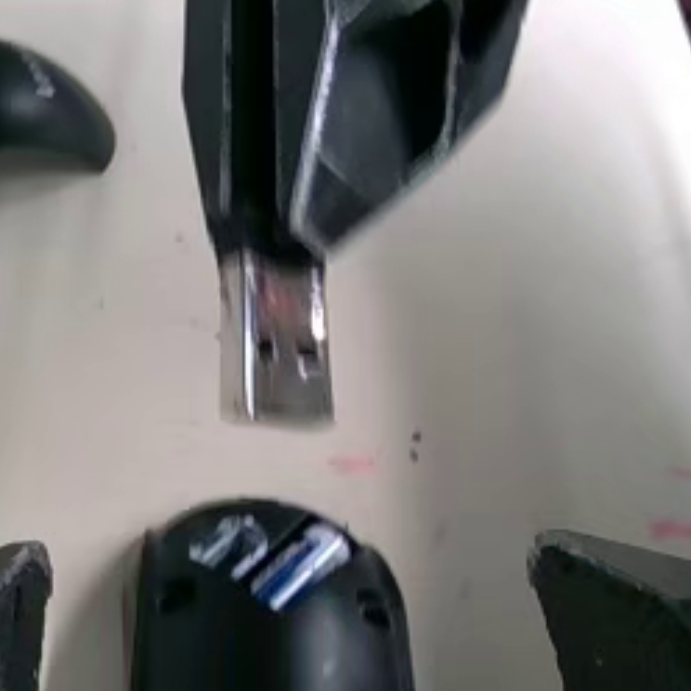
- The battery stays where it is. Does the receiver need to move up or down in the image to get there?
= down
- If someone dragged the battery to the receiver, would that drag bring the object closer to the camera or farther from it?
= closer
